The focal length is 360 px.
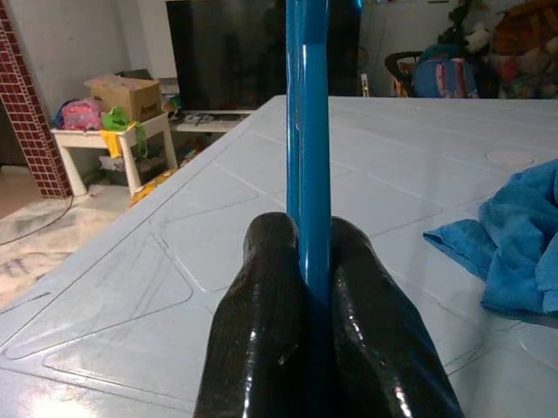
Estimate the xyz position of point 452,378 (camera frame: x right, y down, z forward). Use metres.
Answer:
(0.083, 0.083, 0.170)

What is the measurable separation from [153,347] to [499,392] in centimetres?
17.7

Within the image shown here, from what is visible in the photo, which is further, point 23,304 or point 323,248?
point 23,304

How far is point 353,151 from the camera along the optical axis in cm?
46.9

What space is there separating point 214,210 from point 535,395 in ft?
0.880

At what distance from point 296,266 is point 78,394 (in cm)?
16.7

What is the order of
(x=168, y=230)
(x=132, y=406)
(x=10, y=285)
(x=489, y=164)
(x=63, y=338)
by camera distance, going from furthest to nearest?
(x=10, y=285) > (x=489, y=164) > (x=168, y=230) > (x=63, y=338) > (x=132, y=406)

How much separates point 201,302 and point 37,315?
104mm

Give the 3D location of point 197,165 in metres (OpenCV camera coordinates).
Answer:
(-0.108, -0.054, 0.452)

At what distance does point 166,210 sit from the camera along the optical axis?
34.5 centimetres

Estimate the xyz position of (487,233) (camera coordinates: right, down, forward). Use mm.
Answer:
(147, 19, 250)

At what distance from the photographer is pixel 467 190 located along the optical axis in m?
0.355

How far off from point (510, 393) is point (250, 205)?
243mm

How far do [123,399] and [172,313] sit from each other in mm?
57

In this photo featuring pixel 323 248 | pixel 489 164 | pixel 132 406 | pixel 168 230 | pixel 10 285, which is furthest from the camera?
pixel 10 285

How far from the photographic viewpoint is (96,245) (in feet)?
0.958

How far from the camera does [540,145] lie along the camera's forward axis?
464 mm

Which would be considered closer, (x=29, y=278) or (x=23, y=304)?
(x=23, y=304)

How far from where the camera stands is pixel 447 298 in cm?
22.1

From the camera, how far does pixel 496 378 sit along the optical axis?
0.170 metres

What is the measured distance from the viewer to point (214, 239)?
0.958ft

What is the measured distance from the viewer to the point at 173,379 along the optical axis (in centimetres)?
17.8

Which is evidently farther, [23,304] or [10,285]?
[10,285]
